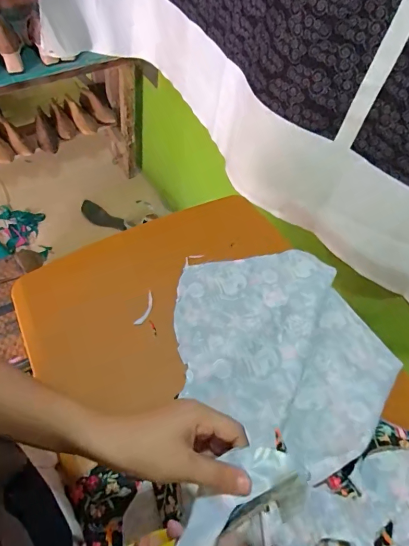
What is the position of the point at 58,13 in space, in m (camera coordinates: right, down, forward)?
(-0.448, -0.798, 1.075)

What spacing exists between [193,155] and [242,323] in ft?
3.466

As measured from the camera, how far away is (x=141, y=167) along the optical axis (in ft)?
5.305

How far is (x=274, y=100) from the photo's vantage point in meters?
0.695

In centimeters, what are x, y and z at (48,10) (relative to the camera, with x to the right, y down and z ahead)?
(-47.5, -80.1, 106.4)

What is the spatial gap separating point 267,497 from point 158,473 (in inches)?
3.08

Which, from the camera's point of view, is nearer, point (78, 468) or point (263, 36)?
point (78, 468)

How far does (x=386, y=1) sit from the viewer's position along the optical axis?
0.499 metres

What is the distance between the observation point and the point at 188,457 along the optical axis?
12.21 inches

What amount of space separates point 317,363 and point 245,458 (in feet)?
1.077

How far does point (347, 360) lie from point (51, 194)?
1.464 metres

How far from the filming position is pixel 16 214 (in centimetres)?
147.0

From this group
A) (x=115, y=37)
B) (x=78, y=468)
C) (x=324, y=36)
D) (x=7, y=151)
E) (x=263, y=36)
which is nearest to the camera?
(x=78, y=468)

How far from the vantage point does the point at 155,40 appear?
1063 mm

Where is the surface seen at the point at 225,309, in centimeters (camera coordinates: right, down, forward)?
(3.0, 5.4, 64.5)

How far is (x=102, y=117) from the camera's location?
1456 millimetres

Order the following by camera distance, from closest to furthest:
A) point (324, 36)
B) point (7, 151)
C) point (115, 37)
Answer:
1. point (324, 36)
2. point (115, 37)
3. point (7, 151)

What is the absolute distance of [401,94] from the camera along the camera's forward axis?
21.92 inches

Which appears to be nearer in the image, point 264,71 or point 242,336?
point 242,336

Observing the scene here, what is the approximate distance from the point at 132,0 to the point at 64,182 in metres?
0.887

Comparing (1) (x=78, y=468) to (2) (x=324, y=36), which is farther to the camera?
(2) (x=324, y=36)

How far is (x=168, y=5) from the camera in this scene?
918mm

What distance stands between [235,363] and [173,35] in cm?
89.8
